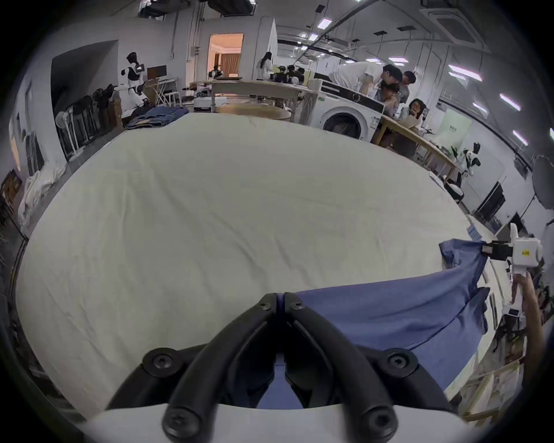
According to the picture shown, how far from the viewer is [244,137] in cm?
49.2

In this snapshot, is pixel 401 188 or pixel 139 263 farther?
pixel 401 188

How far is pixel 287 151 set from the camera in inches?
18.35

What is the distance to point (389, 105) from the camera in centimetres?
148.1

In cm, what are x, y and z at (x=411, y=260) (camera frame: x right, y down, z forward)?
(28.6, 8.1, 27.0)

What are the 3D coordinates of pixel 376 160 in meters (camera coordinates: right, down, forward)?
(0.444, -0.276, 0.614)

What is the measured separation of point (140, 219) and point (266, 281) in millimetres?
238

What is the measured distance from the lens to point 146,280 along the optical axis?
167 mm

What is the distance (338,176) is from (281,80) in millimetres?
2389

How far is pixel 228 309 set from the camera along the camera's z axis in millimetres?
173

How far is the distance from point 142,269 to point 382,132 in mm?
1793

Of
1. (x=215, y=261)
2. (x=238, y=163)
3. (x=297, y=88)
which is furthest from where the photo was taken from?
(x=297, y=88)

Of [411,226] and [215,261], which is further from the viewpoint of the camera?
[411,226]

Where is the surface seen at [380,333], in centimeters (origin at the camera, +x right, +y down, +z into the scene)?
(11.6, 12.6, 13.3)

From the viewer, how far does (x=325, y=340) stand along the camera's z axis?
0.07m

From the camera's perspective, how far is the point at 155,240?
0.21 m

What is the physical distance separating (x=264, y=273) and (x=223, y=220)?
108mm

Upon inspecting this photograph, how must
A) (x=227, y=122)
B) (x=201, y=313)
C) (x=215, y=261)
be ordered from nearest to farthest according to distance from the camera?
1. (x=201, y=313)
2. (x=215, y=261)
3. (x=227, y=122)

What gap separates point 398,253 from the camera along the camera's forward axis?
275 mm

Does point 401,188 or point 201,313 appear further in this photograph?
point 401,188

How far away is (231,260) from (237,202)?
0.11m

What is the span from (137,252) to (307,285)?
0.26 m

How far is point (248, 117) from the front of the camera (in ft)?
2.27
